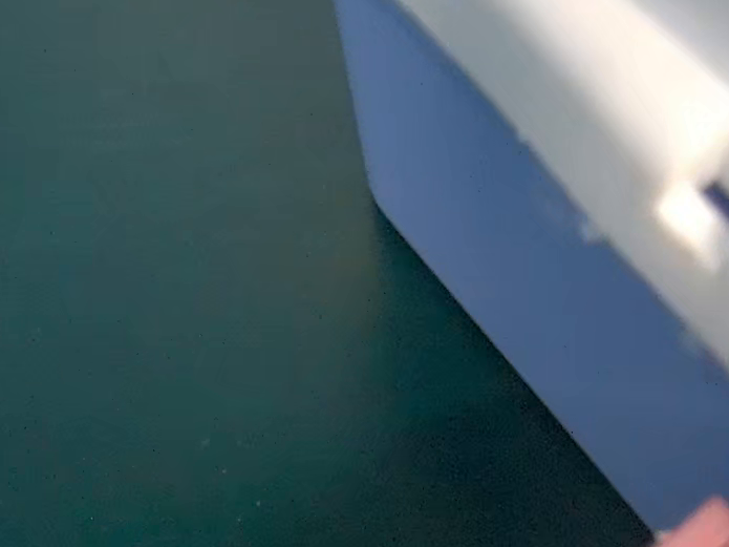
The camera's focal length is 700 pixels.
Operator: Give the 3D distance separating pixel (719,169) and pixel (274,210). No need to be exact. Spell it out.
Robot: Eleven centimetres
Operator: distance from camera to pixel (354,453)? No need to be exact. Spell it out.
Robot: Thirteen centimetres
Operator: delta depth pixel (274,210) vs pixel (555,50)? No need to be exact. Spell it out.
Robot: Nine centimetres
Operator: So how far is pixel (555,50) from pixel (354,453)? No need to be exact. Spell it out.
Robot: Eight centimetres
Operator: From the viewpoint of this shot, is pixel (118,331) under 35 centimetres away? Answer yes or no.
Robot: Yes
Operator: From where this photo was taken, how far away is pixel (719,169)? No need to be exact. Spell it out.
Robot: Six centimetres
